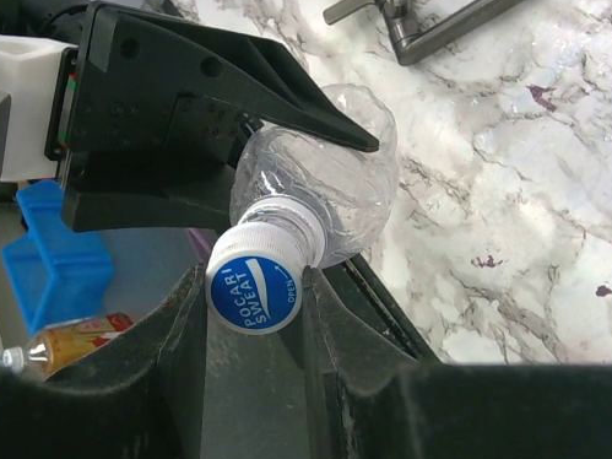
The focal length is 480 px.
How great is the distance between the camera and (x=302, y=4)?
1.695 ft

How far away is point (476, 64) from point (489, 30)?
28mm

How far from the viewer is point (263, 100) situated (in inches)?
7.76

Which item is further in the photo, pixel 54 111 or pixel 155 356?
pixel 54 111

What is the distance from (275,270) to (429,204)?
1.060 ft

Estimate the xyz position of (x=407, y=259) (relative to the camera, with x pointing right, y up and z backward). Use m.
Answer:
(0.093, -0.027, -0.447)

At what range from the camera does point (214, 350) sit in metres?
0.116

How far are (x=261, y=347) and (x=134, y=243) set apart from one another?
322mm

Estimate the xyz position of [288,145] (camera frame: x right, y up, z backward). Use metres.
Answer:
(-0.007, 0.035, -0.201)

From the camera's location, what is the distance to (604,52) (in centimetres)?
33.8

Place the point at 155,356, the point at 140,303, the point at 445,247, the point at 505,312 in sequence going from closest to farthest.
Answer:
the point at 155,356, the point at 505,312, the point at 445,247, the point at 140,303

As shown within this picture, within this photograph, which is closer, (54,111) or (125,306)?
(54,111)

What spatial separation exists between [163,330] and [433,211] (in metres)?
0.364

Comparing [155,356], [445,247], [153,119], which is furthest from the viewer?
[445,247]

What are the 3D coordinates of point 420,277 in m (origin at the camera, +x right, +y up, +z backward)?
(0.102, -0.043, -0.440)

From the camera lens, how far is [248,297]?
13.4 cm

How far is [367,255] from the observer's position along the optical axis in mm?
476

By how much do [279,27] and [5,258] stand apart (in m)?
0.675

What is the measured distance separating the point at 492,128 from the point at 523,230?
0.084 metres

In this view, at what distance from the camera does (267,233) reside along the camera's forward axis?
13.8 centimetres

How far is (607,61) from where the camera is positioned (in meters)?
0.337

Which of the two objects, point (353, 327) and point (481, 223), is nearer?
point (353, 327)

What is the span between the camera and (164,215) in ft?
0.716
